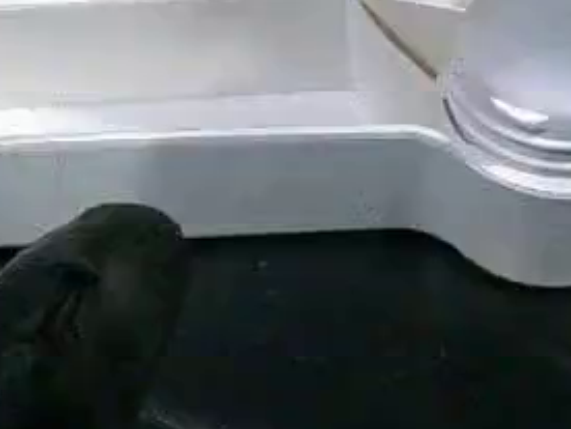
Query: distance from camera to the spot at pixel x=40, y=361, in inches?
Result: 2.9 in.
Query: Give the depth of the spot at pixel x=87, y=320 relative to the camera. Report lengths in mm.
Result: 78 mm.
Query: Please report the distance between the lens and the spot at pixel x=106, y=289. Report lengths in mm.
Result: 82 mm.
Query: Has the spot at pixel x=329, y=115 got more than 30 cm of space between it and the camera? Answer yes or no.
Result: No.
